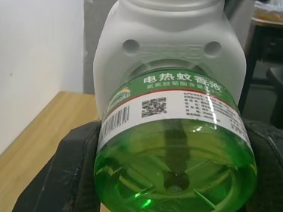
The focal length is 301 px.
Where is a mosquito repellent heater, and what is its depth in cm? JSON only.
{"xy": [163, 35], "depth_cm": 9.5}
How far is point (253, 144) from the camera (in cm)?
7.9
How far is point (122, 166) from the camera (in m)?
0.073
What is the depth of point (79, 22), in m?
0.691
